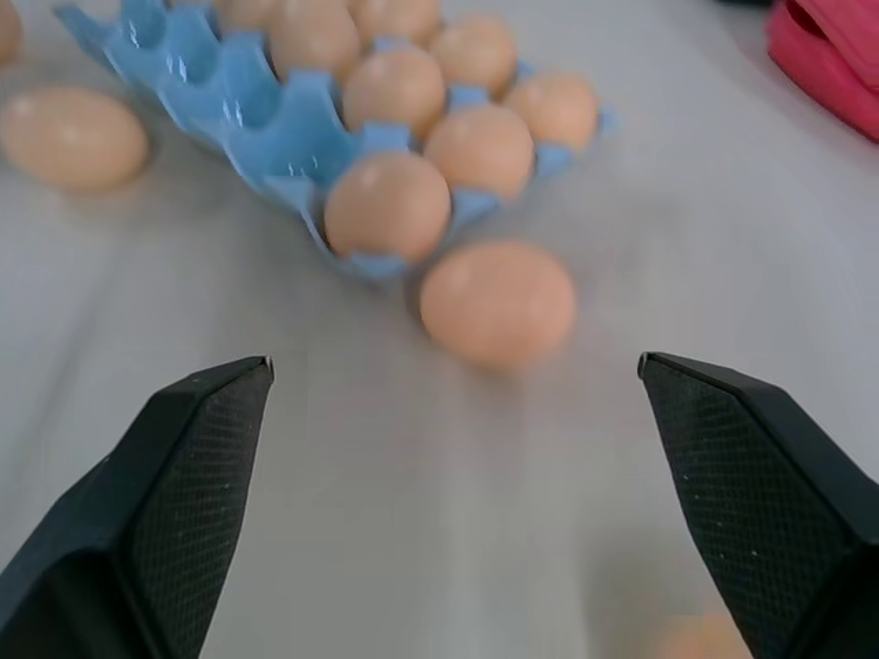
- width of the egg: 2.2 in
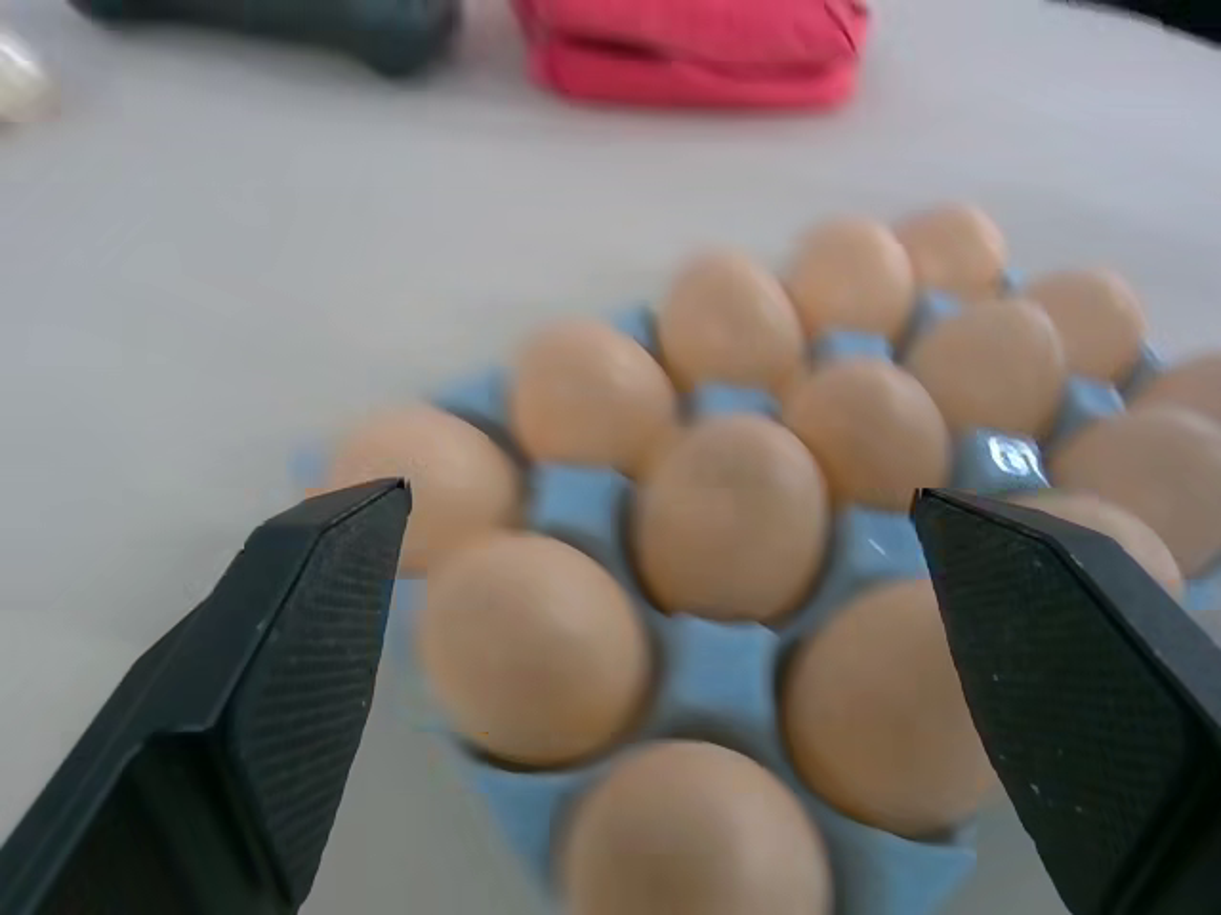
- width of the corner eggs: 1.4 in
